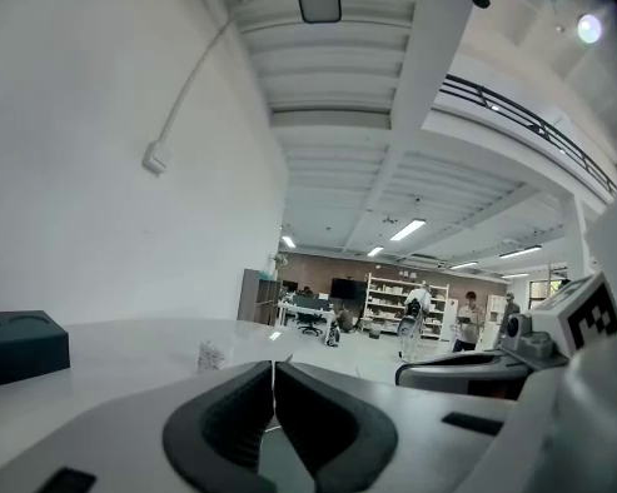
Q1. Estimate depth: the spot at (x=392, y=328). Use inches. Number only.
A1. 163.1

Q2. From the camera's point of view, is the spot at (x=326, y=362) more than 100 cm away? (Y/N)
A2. Y

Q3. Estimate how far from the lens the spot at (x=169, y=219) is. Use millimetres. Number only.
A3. 612

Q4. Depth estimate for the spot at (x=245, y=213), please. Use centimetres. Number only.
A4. 131.9

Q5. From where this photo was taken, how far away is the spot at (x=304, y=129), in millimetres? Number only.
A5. 1671

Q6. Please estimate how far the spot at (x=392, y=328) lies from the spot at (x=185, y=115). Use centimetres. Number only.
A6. 497.2

